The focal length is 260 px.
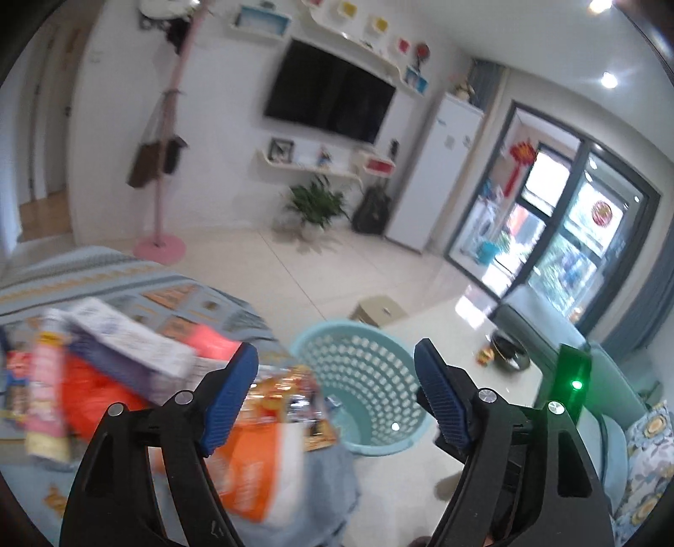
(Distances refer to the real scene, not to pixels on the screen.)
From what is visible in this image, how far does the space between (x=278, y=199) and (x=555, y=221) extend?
2662mm

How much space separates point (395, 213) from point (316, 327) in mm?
2313

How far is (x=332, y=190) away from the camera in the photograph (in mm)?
2203

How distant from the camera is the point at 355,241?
2426mm

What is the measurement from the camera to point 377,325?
3.730 feet

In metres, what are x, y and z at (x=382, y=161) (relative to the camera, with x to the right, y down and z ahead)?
(0.417, -1.066, 2.153)

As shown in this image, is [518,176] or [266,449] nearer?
[266,449]

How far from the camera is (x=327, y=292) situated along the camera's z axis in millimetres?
1660

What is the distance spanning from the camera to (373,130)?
196.7cm

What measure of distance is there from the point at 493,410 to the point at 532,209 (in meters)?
4.31

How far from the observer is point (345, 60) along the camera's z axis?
4.566 feet

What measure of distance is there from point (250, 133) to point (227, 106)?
0.27 meters

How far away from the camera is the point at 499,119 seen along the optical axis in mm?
1998

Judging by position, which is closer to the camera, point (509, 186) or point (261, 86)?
point (261, 86)

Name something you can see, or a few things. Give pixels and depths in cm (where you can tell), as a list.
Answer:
- orange packet [248, 471]: 12.3 cm
- pink wrapper [210, 347]: 22.1 cm
- light blue perforated basket [358, 370]: 54.0 cm
- green light [568, 379]
- white box [130, 341]: 15.2 cm

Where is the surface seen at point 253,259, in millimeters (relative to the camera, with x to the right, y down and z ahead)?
(-553, -134, 1670)

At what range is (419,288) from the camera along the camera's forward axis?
6.970ft

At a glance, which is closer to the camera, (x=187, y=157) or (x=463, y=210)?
(x=187, y=157)
